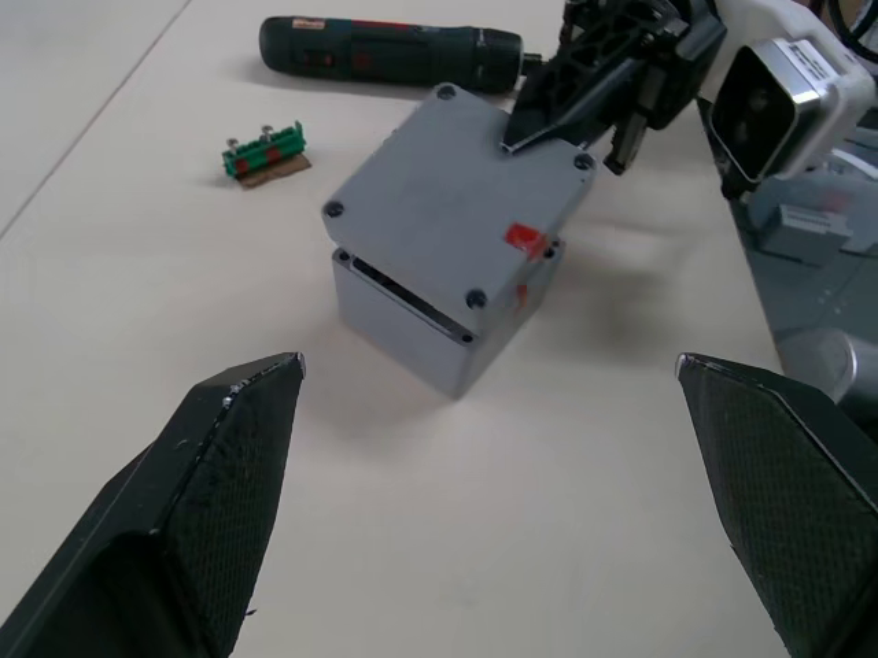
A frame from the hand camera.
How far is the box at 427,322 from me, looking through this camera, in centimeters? 19.8
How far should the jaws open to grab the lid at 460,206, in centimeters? 7.3
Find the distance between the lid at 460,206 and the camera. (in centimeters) 19.1
